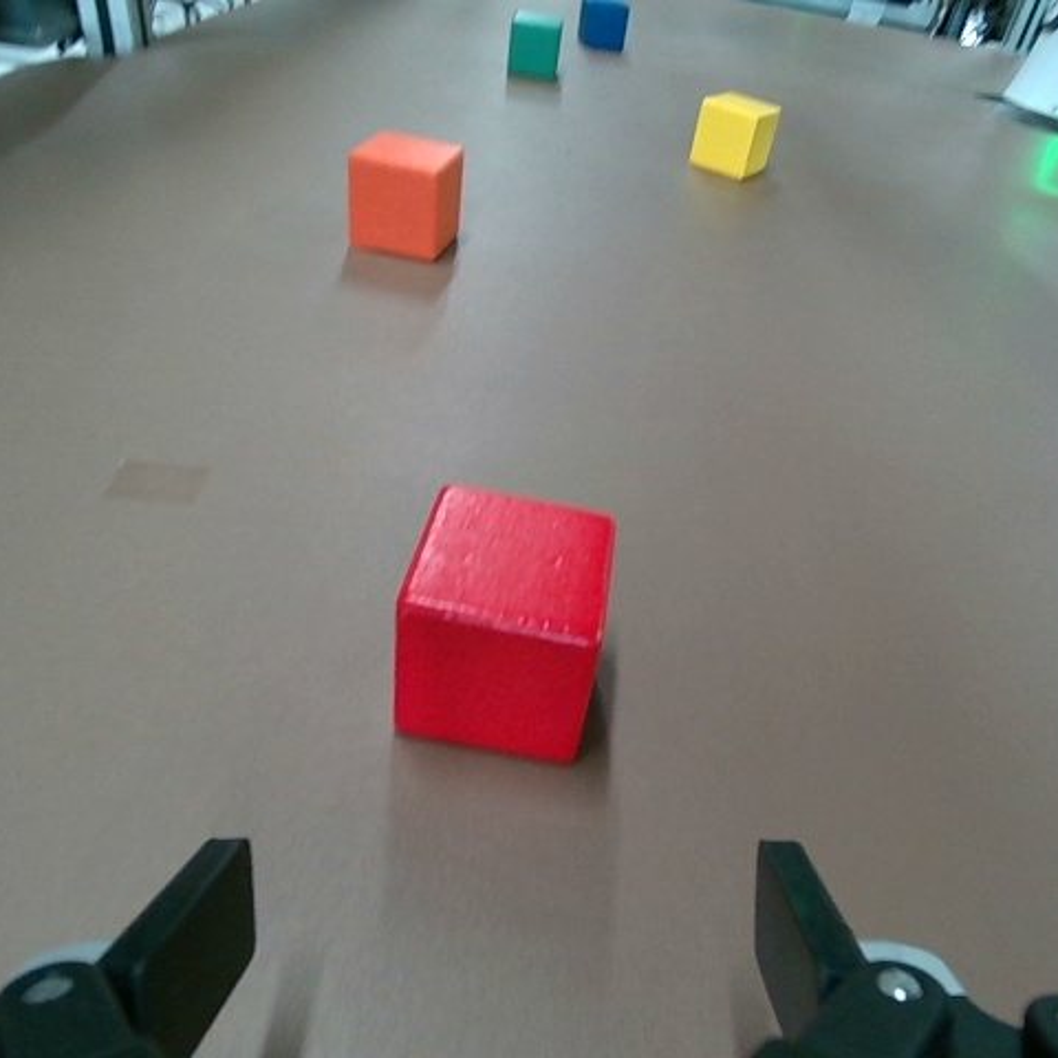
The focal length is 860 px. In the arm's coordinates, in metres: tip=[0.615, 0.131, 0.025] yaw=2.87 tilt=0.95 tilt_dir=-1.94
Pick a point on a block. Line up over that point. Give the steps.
Block: pixel (501, 605)
Spot straight below the gripper: (496, 935)
Offset right in the picture ≈ -0.004 m
Offset up in the picture ≈ 0.057 m
Picture right, in the arm's axes = (cos(yaw), sin(yaw)) = (cos(2.87), sin(2.87)) = (-0.963, 0.268)
Picture up, in the arm's axes = (-sin(yaw), cos(yaw)) = (-0.268, -0.963)
Move = offset right * picture right + offset up * picture up = -0.004 * (-0.963, 0.268) + 0.057 * (-0.268, -0.963) = (-0.011, -0.056) m
Target = tip + move = (0.615, 0.131) + (-0.011, -0.056) = (0.604, 0.075) m
Length of the move = sqrt((-0.011)^2 + (-0.056)^2) = 0.057 m
Lined up before the move (within 0.02 m)? 0.057 >= 0.02, so no
